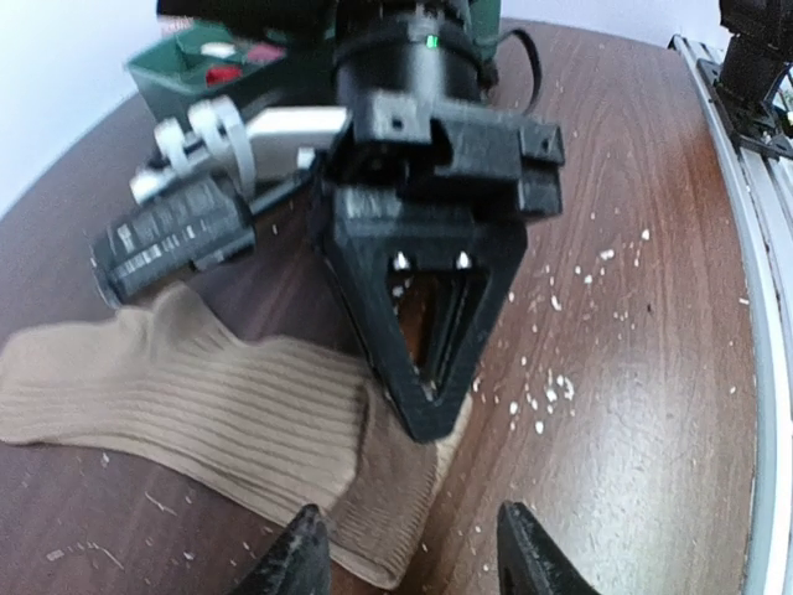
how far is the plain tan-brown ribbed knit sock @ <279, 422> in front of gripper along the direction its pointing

It's 64 mm.

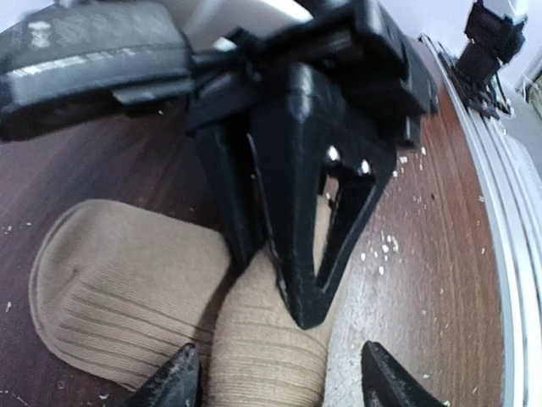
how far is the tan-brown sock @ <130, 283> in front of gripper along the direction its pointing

It's 23 mm.

